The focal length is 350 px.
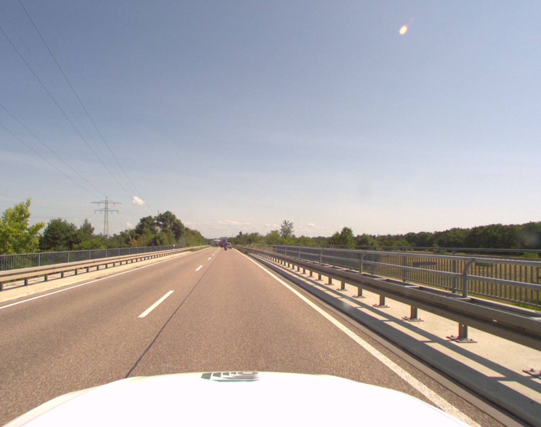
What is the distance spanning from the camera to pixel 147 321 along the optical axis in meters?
6.36

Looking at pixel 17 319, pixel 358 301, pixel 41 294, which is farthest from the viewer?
pixel 41 294

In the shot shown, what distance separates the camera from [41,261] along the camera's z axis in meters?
13.4

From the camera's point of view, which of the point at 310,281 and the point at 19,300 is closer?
the point at 19,300

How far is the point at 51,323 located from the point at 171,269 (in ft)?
41.6

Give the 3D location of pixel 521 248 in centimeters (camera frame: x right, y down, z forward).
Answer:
(499, 74, 779)

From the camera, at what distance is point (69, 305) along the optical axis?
7.83 m

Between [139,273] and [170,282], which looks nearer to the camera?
[170,282]

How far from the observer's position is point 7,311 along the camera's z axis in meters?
7.02

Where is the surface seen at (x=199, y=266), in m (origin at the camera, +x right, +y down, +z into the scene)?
(-4.45, 3.17, 20.60)

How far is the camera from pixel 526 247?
25.4 ft

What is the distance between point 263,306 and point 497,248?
534 centimetres

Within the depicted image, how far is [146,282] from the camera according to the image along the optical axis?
12.5 metres

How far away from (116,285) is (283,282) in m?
5.95

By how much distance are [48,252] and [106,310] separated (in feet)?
28.6

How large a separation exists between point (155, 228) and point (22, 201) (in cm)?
5335

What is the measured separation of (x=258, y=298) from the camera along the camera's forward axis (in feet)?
29.8

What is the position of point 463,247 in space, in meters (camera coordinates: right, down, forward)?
(4.80, 0.89, 9.61)

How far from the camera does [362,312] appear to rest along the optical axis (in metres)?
7.06

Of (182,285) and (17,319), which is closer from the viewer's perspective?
(17,319)

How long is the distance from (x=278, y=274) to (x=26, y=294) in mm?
9935

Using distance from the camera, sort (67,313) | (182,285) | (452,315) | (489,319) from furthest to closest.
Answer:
(182,285) > (67,313) > (452,315) > (489,319)

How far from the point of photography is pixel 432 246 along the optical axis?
1091 centimetres
